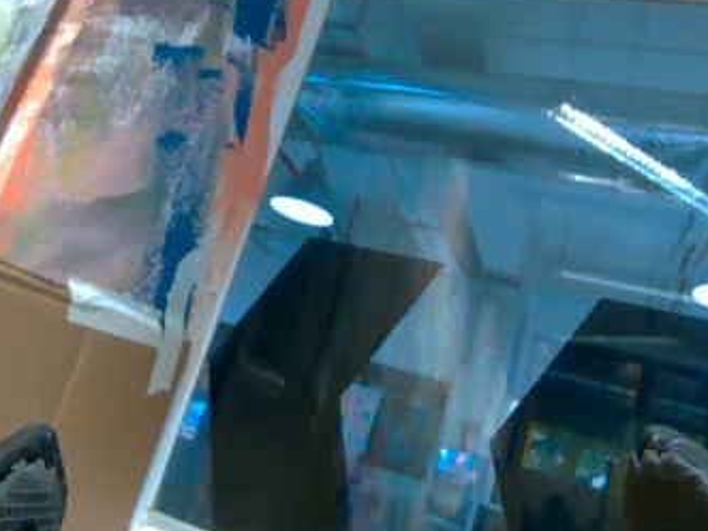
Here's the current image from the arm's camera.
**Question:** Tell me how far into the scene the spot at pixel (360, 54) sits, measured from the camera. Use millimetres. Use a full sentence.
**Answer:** The depth at the spot at pixel (360, 54) is 1092 millimetres.

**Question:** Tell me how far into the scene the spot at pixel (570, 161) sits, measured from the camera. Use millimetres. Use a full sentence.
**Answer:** The depth at the spot at pixel (570, 161) is 955 millimetres.

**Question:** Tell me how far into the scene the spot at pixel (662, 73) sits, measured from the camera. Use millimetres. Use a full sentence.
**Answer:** The depth at the spot at pixel (662, 73) is 963 millimetres.

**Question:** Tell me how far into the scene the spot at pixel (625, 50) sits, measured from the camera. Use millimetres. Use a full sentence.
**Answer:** The depth at the spot at pixel (625, 50) is 988 millimetres.

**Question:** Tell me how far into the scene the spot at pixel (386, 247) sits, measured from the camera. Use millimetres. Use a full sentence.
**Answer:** The depth at the spot at pixel (386, 247) is 983 millimetres.

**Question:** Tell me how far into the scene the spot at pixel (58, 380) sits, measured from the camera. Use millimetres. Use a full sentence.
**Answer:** The depth at the spot at pixel (58, 380) is 727 millimetres.

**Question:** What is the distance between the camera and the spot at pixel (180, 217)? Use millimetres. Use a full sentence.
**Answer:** Looking through the camera, the spot at pixel (180, 217) is about 880 millimetres away.

